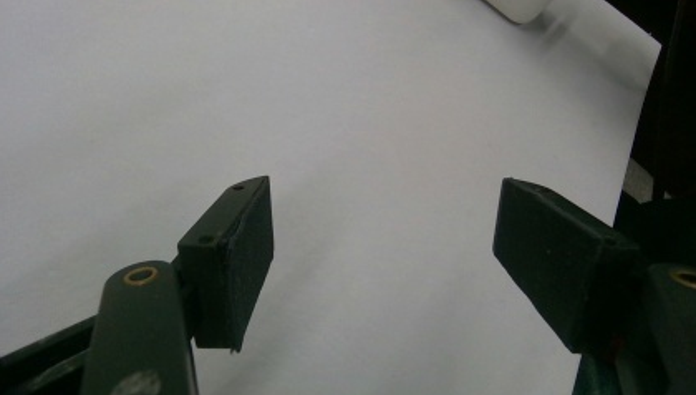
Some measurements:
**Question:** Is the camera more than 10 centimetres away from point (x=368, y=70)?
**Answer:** yes

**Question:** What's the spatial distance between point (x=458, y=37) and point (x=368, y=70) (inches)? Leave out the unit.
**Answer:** 4.2

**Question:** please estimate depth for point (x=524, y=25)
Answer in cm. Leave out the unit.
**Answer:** 34.7

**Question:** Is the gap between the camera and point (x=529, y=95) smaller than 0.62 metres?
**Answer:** yes

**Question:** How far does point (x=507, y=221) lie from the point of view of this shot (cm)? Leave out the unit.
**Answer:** 10.3

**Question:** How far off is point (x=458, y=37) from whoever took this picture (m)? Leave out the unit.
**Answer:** 0.298

